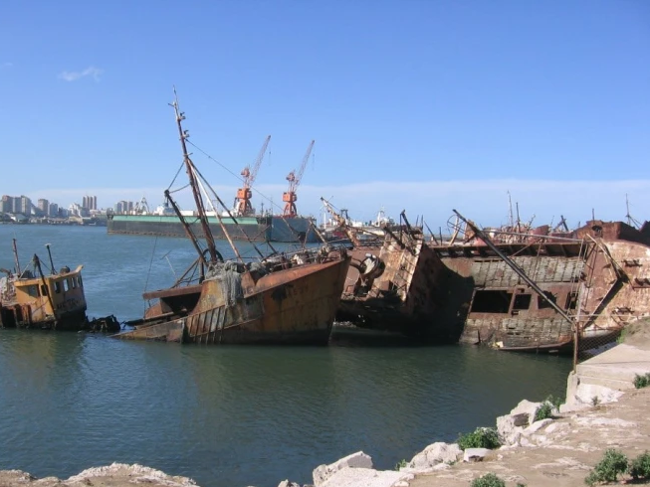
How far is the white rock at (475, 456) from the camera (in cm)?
1013.3
